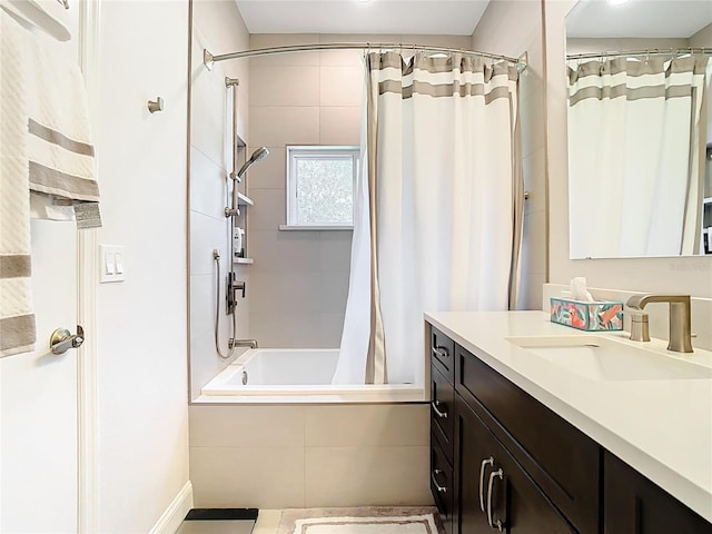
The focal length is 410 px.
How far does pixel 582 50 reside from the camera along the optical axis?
1.63 meters

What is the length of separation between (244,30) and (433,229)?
1.99 m

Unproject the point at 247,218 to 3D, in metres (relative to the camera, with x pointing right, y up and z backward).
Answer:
(-0.77, 0.34, -2.92)

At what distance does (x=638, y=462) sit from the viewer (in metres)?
0.49

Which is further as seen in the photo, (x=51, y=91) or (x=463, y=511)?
(x=463, y=511)

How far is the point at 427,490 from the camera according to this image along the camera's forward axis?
185cm

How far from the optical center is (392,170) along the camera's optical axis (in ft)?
6.41

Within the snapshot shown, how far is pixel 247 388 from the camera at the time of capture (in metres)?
1.93

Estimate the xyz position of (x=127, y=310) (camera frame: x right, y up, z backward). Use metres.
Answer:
(-0.74, -0.14, -1.34)

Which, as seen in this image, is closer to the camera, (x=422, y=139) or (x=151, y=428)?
(x=151, y=428)

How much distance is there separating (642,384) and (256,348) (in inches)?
94.3

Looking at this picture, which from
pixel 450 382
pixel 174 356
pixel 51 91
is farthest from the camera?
pixel 174 356

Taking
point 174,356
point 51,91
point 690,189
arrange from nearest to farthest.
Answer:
point 51,91
point 690,189
point 174,356

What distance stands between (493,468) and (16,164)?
1.20m

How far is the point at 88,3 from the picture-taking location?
1117 millimetres

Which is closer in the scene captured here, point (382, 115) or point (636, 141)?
point (636, 141)

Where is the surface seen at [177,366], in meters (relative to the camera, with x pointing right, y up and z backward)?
(-0.76, -0.42, -1.75)

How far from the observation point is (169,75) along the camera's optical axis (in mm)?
1676

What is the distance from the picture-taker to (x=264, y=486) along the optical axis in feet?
6.03

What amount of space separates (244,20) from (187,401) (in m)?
2.42

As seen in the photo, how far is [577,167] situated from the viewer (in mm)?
1665

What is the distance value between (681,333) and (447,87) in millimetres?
1479

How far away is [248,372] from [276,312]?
53cm
